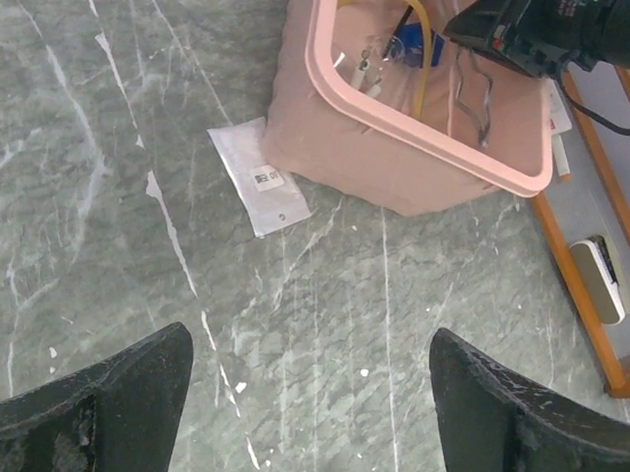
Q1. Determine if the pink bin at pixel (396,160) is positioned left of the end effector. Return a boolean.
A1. False

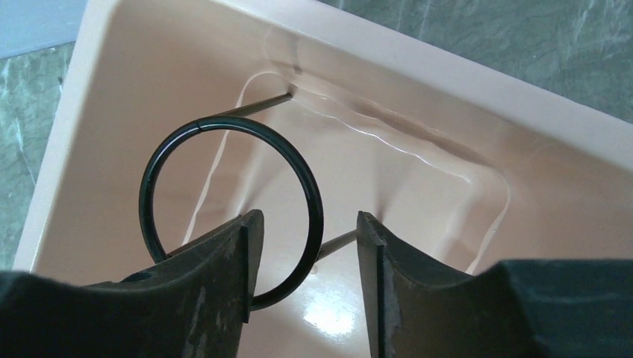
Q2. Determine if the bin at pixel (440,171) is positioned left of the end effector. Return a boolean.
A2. False

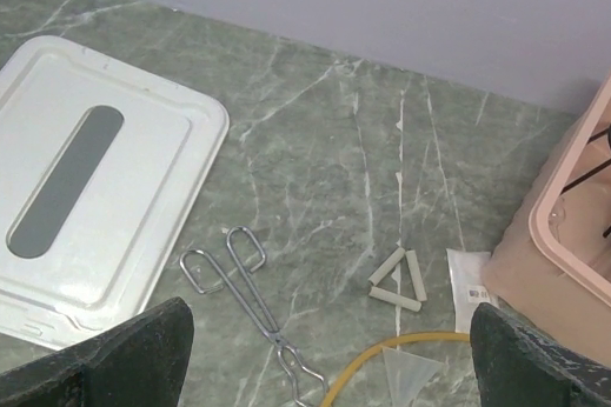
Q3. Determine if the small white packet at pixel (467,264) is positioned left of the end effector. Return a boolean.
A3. False

